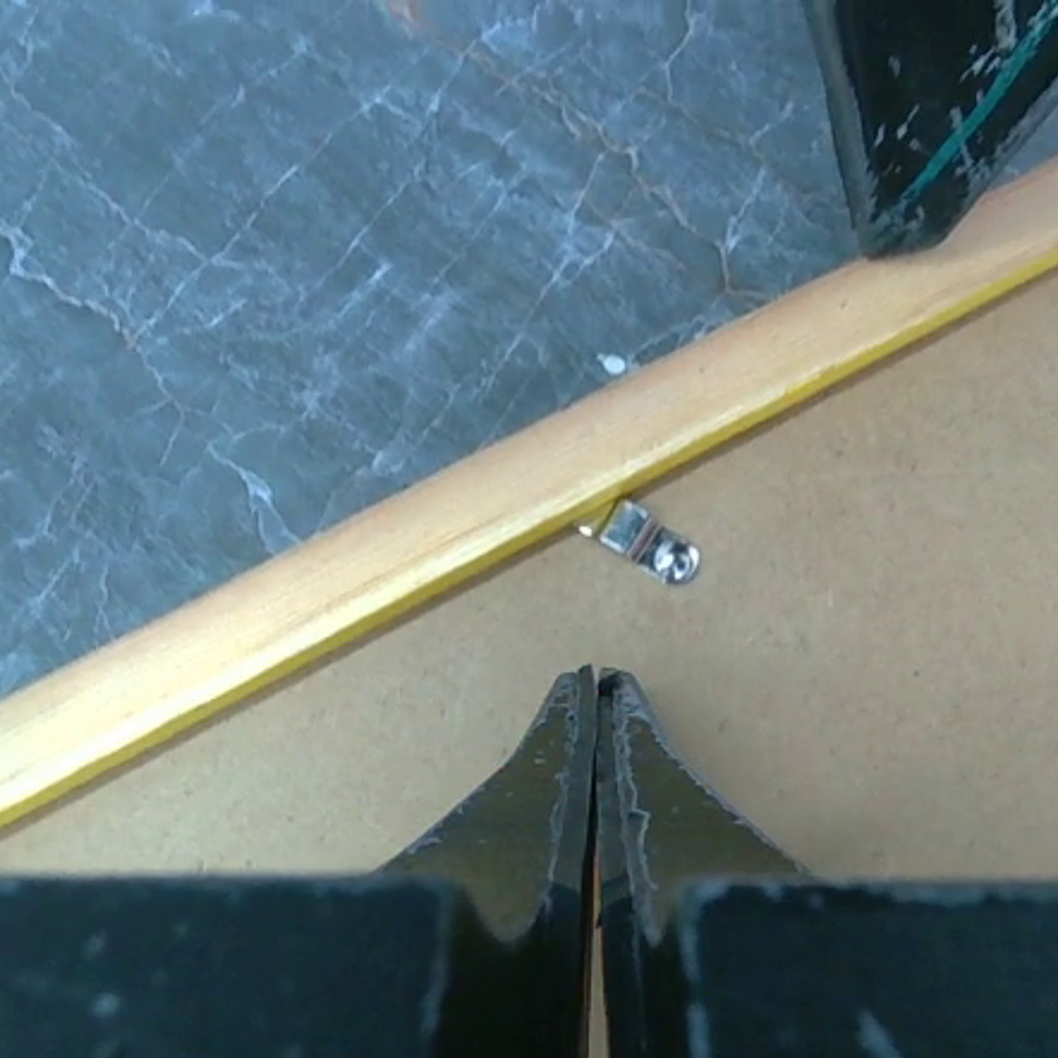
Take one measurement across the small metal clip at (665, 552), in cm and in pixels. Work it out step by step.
Real size: about 1.6 cm
Edges: (608, 517), (696, 571)
Apparent size = sqrt((696 - 608)^2 + (571 - 517)^2) = 103 px
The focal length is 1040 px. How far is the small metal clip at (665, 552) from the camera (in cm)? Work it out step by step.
Distance = focal length * real size / apparent size = 1040 * 1.6 / 103 = 16.2 cm
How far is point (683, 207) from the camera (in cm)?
19.1
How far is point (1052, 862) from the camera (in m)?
0.154
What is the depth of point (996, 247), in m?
0.169
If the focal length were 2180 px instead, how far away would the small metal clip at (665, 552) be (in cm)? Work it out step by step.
Distance = focal length * real size / apparent size = 2180 * 1.6 / 103 = 33.9 cm
